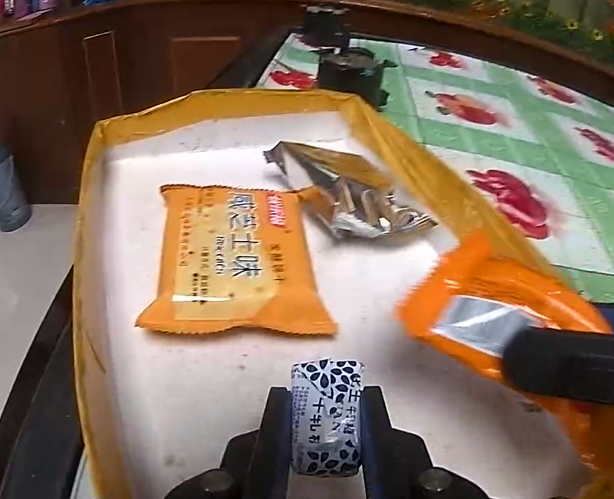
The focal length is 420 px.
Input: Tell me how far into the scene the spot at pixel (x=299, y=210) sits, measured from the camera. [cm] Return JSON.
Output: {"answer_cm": 21.8}
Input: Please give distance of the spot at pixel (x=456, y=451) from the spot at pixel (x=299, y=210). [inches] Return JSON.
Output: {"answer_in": 5.5}
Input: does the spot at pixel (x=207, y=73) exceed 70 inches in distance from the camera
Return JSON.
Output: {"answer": false}
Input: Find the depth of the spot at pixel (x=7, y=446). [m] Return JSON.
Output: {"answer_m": 0.129}
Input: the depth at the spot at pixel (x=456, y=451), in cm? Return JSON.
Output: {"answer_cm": 14.5}
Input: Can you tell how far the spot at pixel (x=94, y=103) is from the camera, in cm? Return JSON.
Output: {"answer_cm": 123.7}
